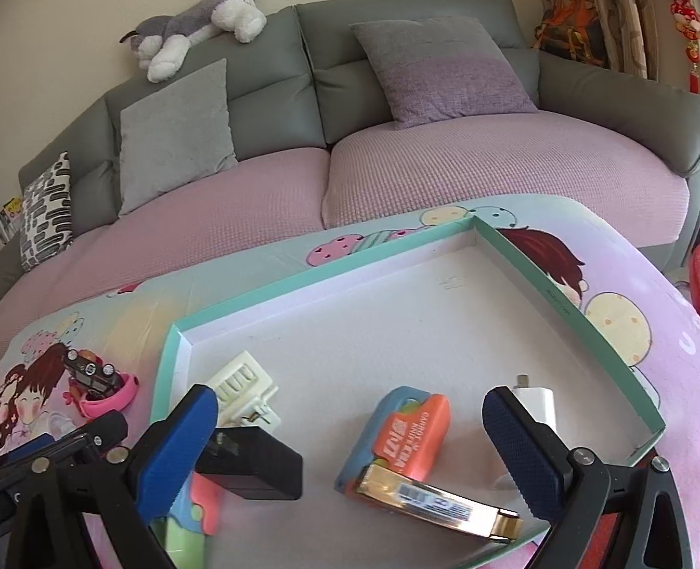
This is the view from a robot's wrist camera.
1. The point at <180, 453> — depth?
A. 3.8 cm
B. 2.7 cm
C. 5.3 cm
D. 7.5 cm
D. 7.5 cm
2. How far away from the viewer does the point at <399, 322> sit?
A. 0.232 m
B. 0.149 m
A. 0.232 m
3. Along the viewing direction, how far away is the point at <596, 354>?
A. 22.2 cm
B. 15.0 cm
B. 15.0 cm
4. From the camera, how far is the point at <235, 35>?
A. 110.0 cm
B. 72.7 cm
B. 72.7 cm
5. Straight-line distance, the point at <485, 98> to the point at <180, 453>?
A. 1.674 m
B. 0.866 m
B. 0.866 m
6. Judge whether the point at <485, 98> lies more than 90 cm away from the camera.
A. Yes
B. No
B. No
